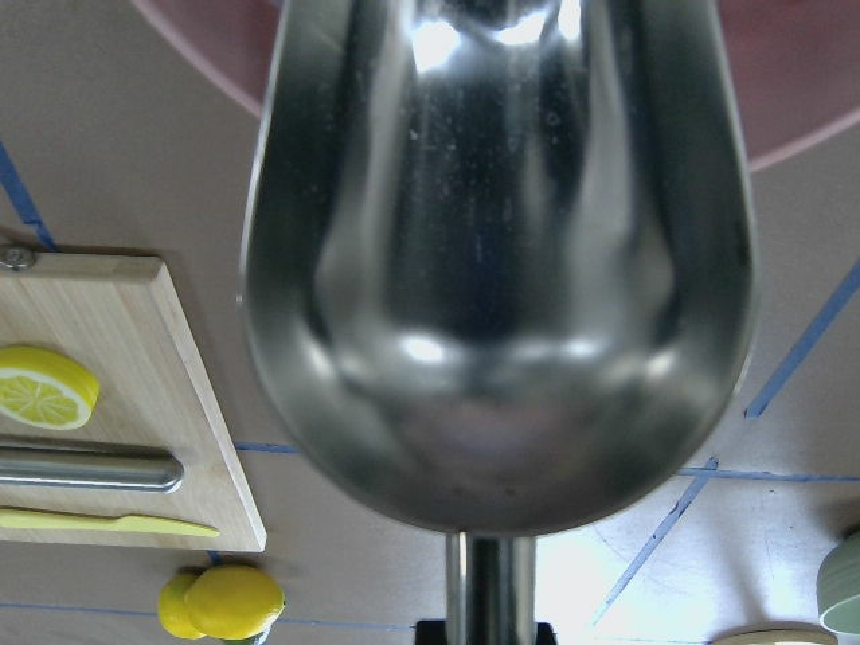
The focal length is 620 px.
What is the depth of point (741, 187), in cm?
10.7
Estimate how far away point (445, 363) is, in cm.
10.1
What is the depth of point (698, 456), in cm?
42.6
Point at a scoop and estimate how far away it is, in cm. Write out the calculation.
Location: (497, 269)
Endpoints: (246, 322), (754, 322)
Apparent size = 754 - 246 = 508 px
Real size ~ 8.9 cm
Distance from the camera = focal length * real size / apparent size = 620 * 8.9 / 508 = 10.9 cm
